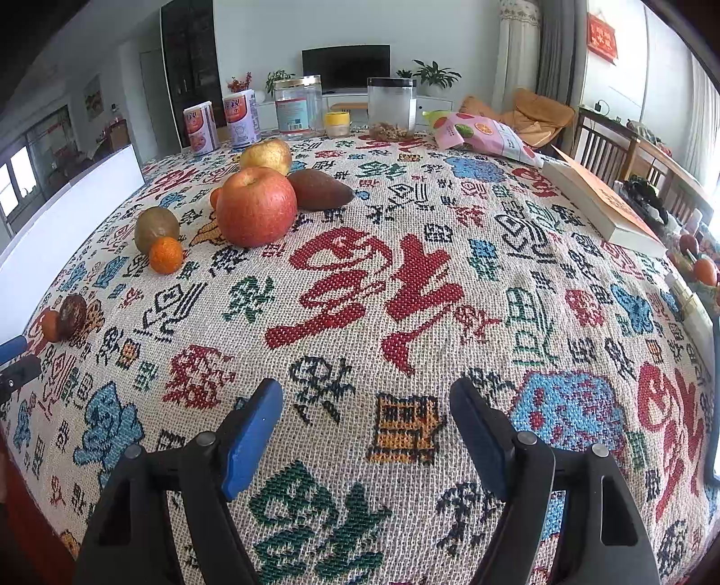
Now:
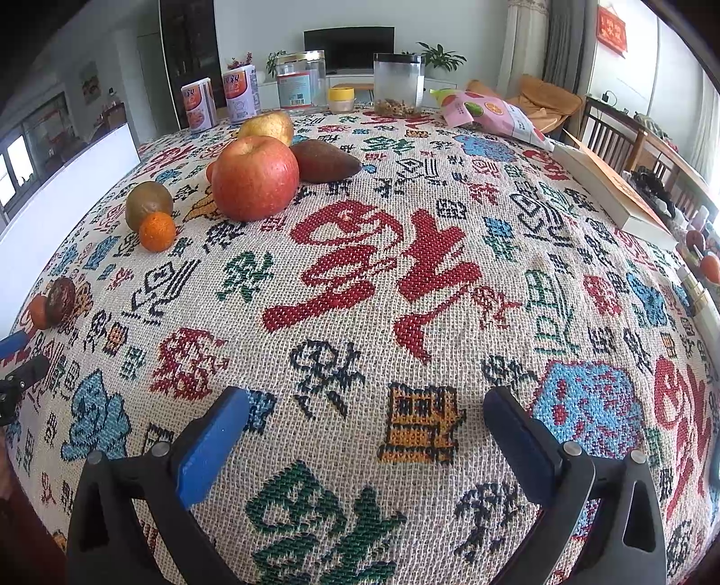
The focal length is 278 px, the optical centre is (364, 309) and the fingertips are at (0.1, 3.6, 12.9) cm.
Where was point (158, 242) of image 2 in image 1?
[167, 265]
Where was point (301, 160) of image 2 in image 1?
[299, 190]
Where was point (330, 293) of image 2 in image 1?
[325, 314]
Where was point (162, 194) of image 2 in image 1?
[169, 219]
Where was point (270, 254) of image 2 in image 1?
[271, 278]
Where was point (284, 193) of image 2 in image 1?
[283, 222]
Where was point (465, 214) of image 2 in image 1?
[451, 237]
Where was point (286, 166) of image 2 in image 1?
[285, 197]
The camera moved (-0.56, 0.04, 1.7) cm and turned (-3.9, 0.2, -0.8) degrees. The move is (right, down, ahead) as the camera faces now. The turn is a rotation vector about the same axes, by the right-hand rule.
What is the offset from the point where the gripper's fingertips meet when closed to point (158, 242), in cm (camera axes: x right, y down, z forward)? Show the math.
Match in image 1: (167, 265)
Lens distortion: too large to triangulate
Depth by eye ≈ 16.3 cm
Right of the camera ≈ -15.6 cm
Down from the camera ≈ -5.1 cm
Offset = (right, down, depth) − fingertips = (-15.6, -5.1, 16.3) − (0.1, 3.6, 12.9) = (-15.7, -8.7, 3.4) cm
Between the fingers? no
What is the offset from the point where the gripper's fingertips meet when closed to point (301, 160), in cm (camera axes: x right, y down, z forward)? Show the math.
Match in image 1: (299, 190)
Lens distortion: too large to triangulate
Depth by eye ≈ 19.8 cm
Right of the camera ≈ -5.1 cm
Down from the camera ≈ -12.1 cm
Offset = (right, down, depth) − fingertips = (-5.1, -12.1, 19.8) − (0.1, 3.6, 12.9) = (-5.2, -15.7, 6.9) cm
Between the fingers? no
